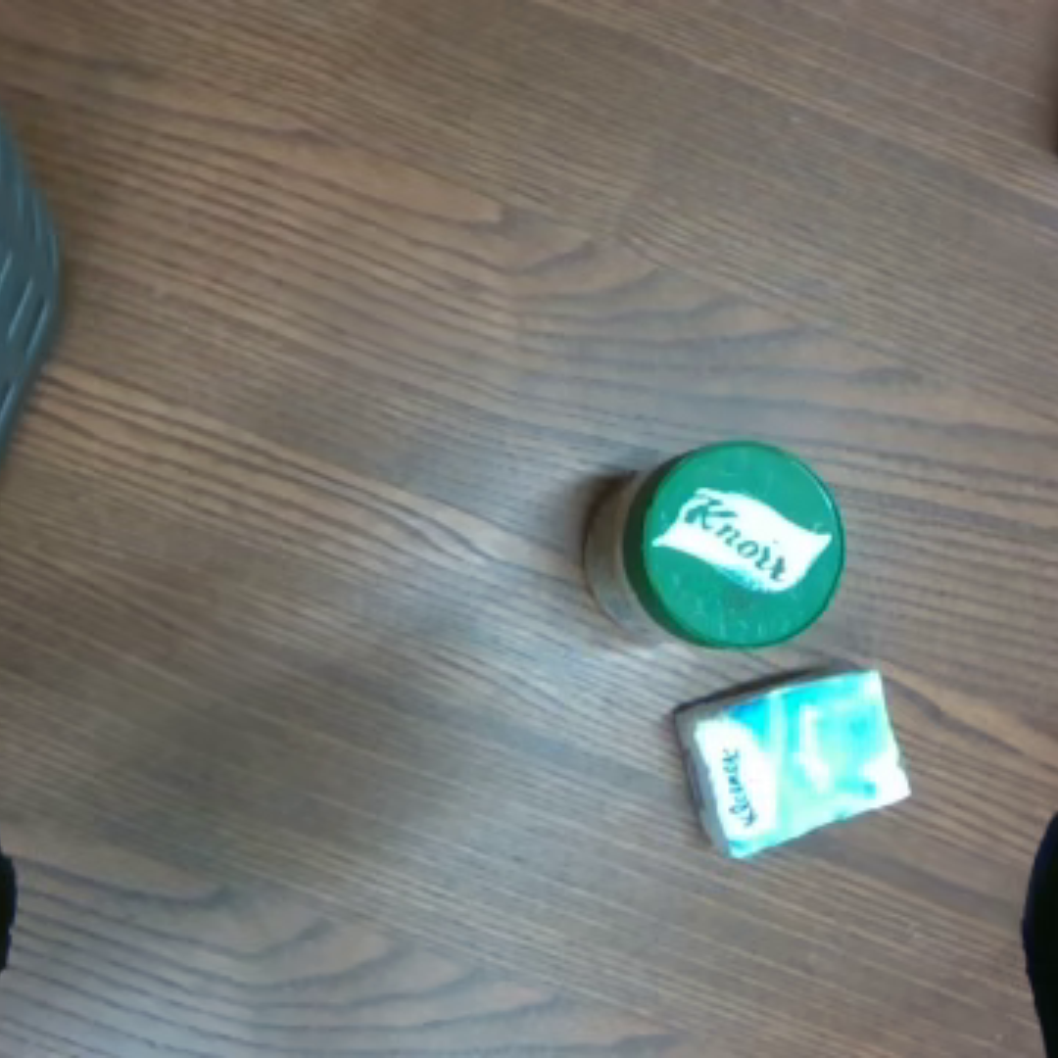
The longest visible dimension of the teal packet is 7.6 centimeters.
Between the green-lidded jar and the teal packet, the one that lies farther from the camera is the teal packet.
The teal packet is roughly 5.4 centimeters across.
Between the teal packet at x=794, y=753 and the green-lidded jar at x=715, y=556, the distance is 10.2 centimeters.
